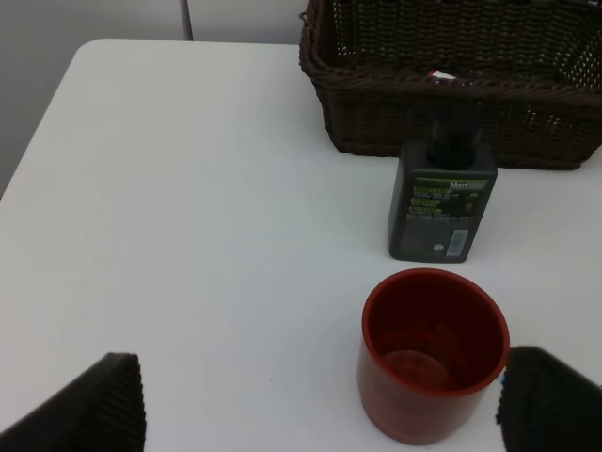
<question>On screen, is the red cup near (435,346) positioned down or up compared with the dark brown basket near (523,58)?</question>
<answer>down</answer>
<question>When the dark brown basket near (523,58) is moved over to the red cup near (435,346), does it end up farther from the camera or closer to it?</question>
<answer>closer</answer>
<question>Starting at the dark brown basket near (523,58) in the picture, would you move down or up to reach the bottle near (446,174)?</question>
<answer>down</answer>
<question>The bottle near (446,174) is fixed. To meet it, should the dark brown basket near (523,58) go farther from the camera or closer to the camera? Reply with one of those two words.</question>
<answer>closer</answer>
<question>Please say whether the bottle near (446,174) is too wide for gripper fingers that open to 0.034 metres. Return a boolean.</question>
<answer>true</answer>
